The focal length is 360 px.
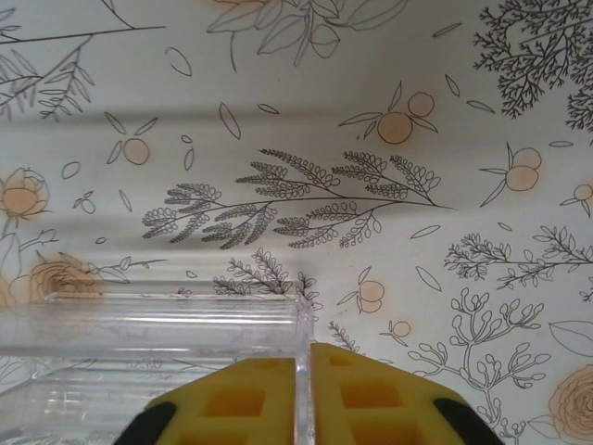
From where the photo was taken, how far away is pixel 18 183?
0.428 feet

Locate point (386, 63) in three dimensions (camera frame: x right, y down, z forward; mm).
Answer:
(28, -51, 116)

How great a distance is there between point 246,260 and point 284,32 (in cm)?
7.9

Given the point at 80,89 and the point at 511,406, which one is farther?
the point at 511,406

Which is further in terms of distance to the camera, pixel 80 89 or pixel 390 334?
pixel 390 334

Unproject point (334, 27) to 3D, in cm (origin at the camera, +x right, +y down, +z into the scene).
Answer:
(1.1, -6.2, 11.4)

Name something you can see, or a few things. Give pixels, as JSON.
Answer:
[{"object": "clear box", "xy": [139, 320]}]

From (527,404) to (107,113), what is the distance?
0.198 m

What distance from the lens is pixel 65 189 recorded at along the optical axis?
13.1cm

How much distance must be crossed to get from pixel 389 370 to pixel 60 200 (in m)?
0.127

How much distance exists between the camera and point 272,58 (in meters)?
0.117

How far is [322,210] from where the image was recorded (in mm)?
130

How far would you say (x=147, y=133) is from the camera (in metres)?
0.124

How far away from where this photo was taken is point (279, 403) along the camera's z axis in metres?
0.063

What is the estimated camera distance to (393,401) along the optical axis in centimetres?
6.8

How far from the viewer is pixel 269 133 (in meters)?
0.123

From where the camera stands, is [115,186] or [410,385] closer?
[410,385]

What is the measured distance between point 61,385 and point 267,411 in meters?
0.135
